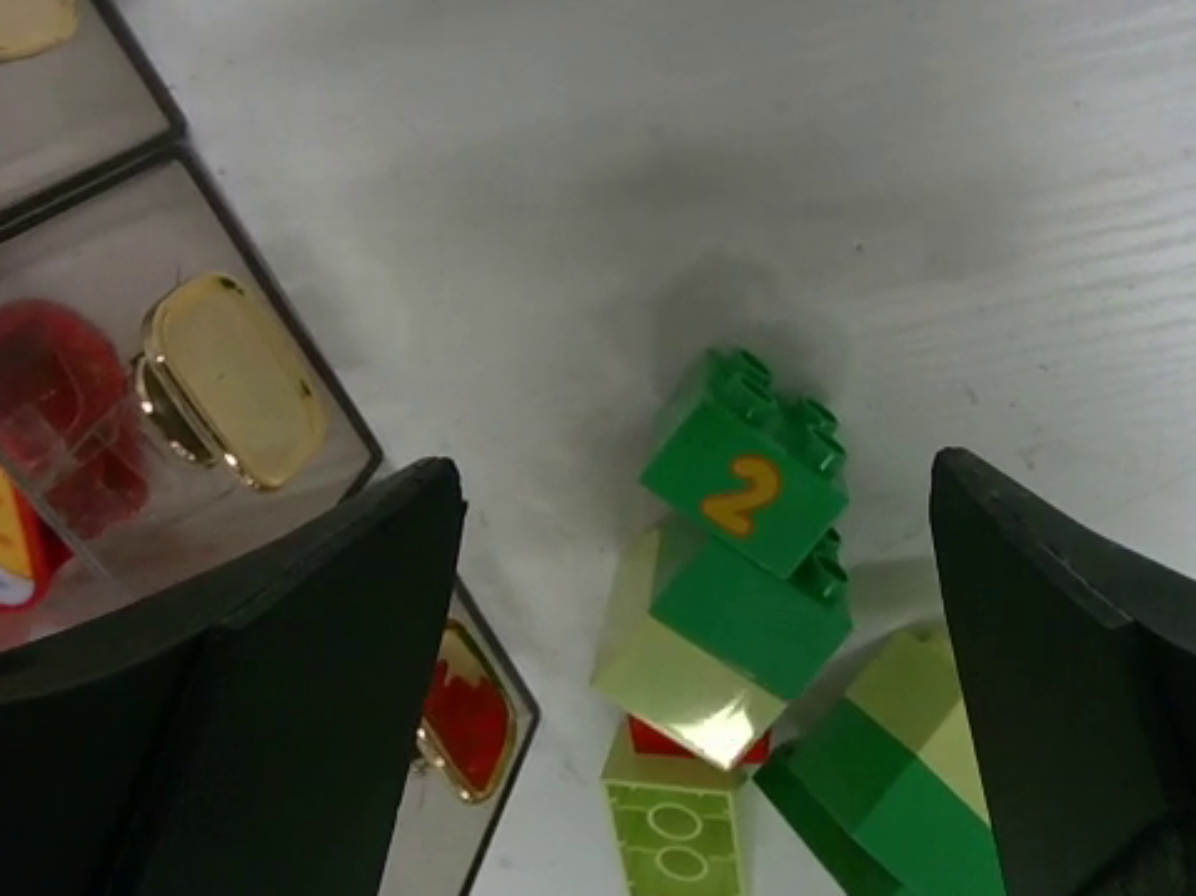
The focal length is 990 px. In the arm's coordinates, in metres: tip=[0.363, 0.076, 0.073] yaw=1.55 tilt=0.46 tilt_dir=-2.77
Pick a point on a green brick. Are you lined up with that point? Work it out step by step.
Green brick: at (750, 462)
Going straight down, the gripper lands at: (728, 389)
Offset right in the image ≈ 0.005 m
Offset up in the image ≈ -0.011 m
Image right, in the arm's axes = (cos(yaw), sin(yaw)) = (cos(1.55), sin(1.55)) = (0.021, 1.000)
Image up, in the arm's axes = (-sin(yaw), cos(yaw)) = (-1.000, 0.021)
Move = offset right * image right + offset up * image up = 0.005 * (0.021, 1.000) + (-0.011) * (-1.000, 0.021) = (0.011, 0.005) m
New position = tip + move = (0.363, 0.076) + (0.011, 0.005) = (0.374, 0.081) m
Distance to move = sqrt(0.011^2 + 0.005^2) = 0.012 m
Lined up (within 0.02 m)? 0.012 < 0.02, so yes
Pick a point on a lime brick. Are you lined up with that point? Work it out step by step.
Lime brick: at (677, 807)
Going straight down, the gripper lands at: (728, 389)
Offset right in the image ≈ -0.016 m
Offset up in the image ≈ -0.117 m
Image right, in the arm's axes = (cos(yaw), sin(yaw)) = (cos(1.55), sin(1.55)) = (0.021, 1.000)
Image up, in the arm's axes = (-sin(yaw), cos(yaw)) = (-1.000, 0.021)
Move = offset right * image right + offset up * image up = -0.016 * (0.021, 1.000) + (-0.117) * (-1.000, 0.021) = (0.117, -0.018) m
New position = tip + move = (0.363, 0.076) + (0.117, -0.018) = (0.480, 0.058) m
Distance to move = sqrt(0.117^2 + (-0.018)^2) = 0.118 m
Lined up (within 0.02 m)? 0.118 >= 0.02, so no
